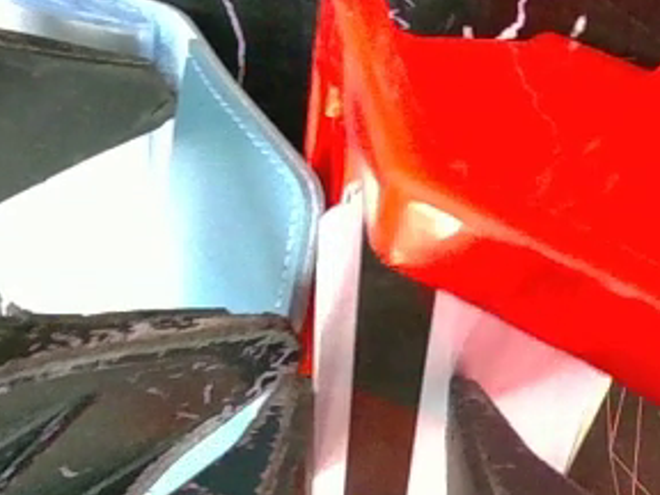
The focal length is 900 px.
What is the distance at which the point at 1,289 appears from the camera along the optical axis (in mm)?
277

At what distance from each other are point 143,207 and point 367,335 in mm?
91

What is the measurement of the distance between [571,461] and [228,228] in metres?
0.08

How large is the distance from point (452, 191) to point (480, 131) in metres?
0.02

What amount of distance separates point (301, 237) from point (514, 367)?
4.2 cm

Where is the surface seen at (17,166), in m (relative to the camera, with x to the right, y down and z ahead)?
(-0.065, -0.017, 0.194)

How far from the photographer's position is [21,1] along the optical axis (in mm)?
199

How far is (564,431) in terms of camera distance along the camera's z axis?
0.528 ft

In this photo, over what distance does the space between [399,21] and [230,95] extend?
0.03m

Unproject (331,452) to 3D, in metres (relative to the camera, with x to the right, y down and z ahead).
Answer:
(0.000, 0.035, 0.152)

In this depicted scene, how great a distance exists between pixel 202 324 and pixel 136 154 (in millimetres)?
86

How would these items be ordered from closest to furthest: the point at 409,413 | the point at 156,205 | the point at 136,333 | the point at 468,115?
the point at 468,115, the point at 136,333, the point at 409,413, the point at 156,205

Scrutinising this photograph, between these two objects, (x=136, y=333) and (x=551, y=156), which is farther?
(x=136, y=333)

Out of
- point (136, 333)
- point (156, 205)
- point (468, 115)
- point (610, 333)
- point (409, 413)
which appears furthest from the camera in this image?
point (156, 205)

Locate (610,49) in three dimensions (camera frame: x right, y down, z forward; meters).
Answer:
(0.045, -0.032, 0.144)

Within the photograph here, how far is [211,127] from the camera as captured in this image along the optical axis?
17.3 centimetres

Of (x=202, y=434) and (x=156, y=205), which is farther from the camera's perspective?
(x=156, y=205)

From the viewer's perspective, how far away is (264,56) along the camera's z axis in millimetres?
185

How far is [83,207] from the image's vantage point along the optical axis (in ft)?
0.76

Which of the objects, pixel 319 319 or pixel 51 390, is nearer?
pixel 51 390

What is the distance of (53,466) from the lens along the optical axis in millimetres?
136

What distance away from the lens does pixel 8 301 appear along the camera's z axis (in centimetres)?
28.0

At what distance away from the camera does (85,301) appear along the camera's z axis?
244 mm
